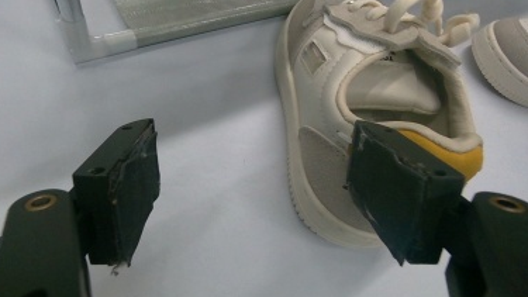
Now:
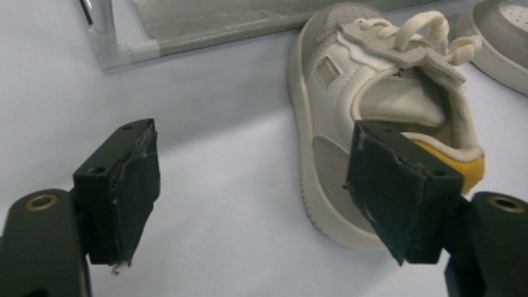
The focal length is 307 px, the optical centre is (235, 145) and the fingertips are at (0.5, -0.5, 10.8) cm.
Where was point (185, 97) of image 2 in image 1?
[165, 90]
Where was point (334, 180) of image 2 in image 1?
[321, 175]
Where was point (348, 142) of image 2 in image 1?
[335, 135]
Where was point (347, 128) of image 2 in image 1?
[333, 119]
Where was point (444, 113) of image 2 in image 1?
[439, 99]
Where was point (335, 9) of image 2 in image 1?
out of view
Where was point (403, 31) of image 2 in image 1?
[393, 10]
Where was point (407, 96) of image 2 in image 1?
[399, 82]
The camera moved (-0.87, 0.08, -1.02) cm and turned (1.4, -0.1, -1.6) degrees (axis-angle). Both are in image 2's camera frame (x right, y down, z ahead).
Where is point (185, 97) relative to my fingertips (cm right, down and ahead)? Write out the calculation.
Match in image 1: (165, 90)
Lens distortion: small
Without the rotation = (165, 90) rotated by (-1.4, 0.1, 1.6) degrees = (167, 96)
Shift in x = 167 - 185 = -18 px
Pixels from centre = 167 - 235 = -68 px
Depth = (focal length * move right - pixels from centre * move ahead) / shift = (307 * (-0.87) - (-68) * (-1.02)) / (-18) = (-267.09 - 69.36) / (-18) = -336.45 / (-18) = 18.7 cm
Right of the camera = (x - centre x) * depth / focal length = (185 - 235) * 18.7 / 307 = -3.0 cm
Down from the camera = (y - centre y) * depth / focal length = (97 - 145) * 18.7 / 307 = -2.9 cm
Offset = (right, down, depth) - fingertips = (-3.0, -2.9, 18.7) - (0.5, -0.5, 10.8) = (-3.5, -2.4, 7.9) cm
Between the fingers? no
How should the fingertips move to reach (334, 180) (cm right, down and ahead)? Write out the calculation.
Match in image 1: (321, 175)
Lens distortion: small
Without the rotation = (321, 175) rotated by (-1.4, 0.1, 1.6) degrees = (321, 185)
Shift in x = 321 - 334 = -13 px
Pixels from centre = 321 - 235 = 86 px
Depth = (focal length * move right - pixels from centre * move ahead) / shift = (307 * (-0.87) - 86 * (-1.02)) / (-13) = (-267.09 - (-87.72)) / (-13) = -179.37 / (-13) = 13.8 cm
Right of the camera = (x - centre x) * depth / focal length = (334 - 235) * 13.8 / 307 = 4.5 cm
Down from the camera = (y - centre y) * depth / focal length = (180 - 145) * 13.8 / 307 = 1.6 cm
Offset = (right, down, depth) - fingertips = (4.5, 1.6, 13.8) - (0.5, -0.5, 10.8) = (4.0, 2.1, 3.0) cm
Between the fingers? no
